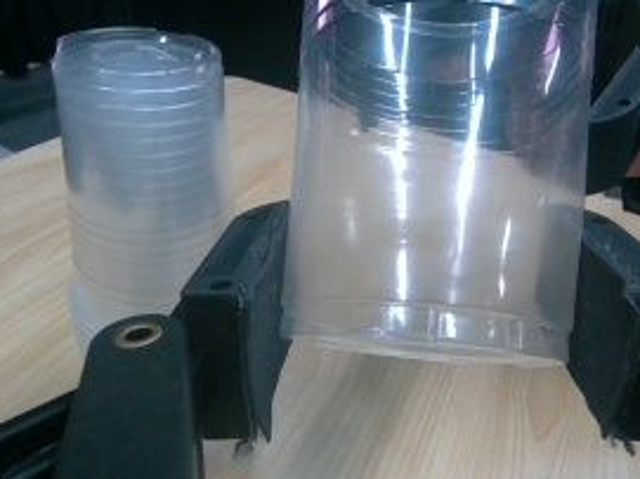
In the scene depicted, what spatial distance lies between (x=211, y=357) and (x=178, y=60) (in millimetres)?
116

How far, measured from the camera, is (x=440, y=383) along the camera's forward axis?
294 mm

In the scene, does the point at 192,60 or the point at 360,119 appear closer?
the point at 360,119

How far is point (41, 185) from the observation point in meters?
0.437

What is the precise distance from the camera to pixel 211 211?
0.606ft

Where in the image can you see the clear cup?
(438,168)

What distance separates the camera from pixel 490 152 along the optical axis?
3.13 inches

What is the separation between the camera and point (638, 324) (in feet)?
0.228

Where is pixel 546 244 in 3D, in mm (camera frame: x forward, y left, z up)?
(81, -37, -1)

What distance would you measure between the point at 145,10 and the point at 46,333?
1.377 m

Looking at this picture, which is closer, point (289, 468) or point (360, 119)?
point (360, 119)

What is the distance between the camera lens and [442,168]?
80 mm

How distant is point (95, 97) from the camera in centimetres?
15.4

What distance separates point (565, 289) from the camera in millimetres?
82

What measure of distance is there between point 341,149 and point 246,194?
373mm

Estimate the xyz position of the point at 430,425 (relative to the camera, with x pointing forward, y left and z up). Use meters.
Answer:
(0.270, -0.059, -0.099)

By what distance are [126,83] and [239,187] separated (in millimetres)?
309

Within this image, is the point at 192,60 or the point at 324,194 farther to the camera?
the point at 192,60
